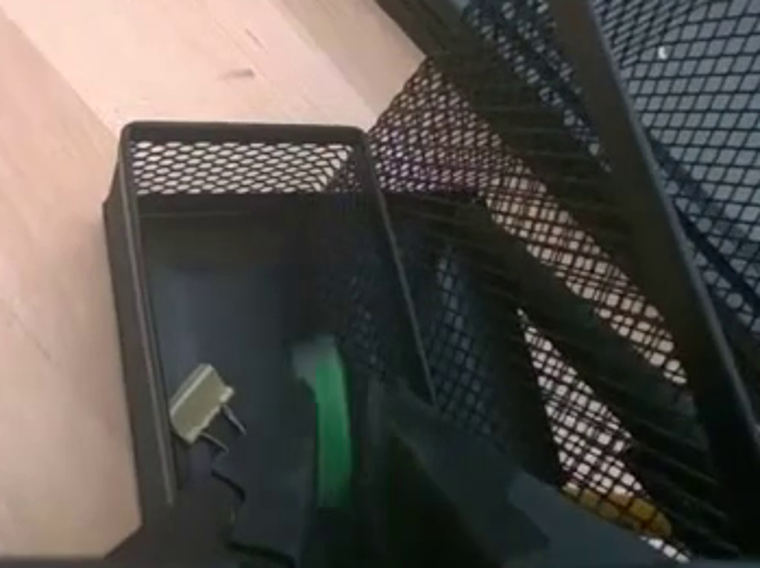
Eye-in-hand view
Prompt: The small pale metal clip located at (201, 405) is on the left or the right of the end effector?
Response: Left, judging by the image.

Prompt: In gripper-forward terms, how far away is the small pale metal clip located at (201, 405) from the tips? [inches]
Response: The small pale metal clip located at (201, 405) is 1.5 inches ahead.

